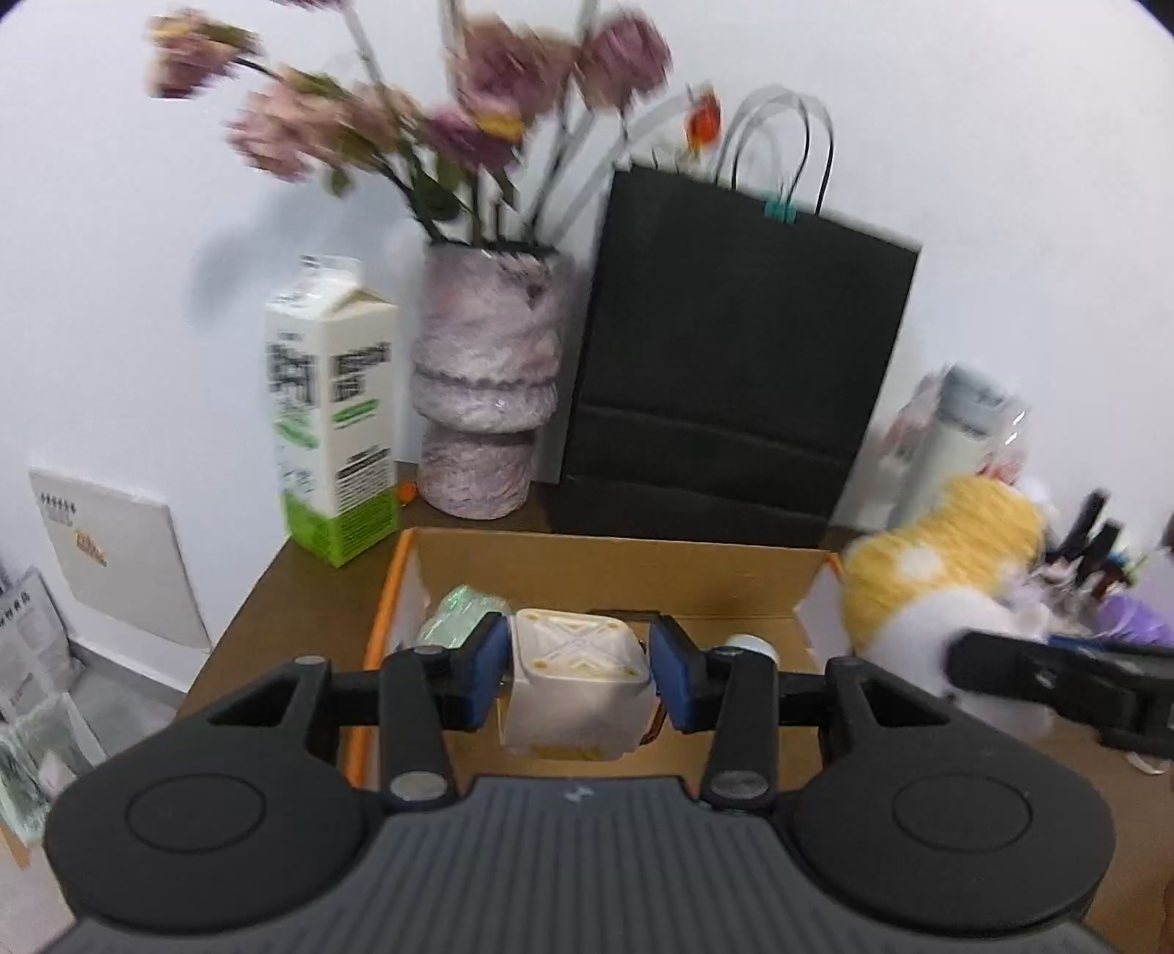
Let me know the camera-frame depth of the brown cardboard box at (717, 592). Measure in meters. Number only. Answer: 0.415
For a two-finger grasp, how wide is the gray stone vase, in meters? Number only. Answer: 0.121
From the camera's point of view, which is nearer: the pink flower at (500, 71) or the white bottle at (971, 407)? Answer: pink flower
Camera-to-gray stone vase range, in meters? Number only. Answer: 0.404
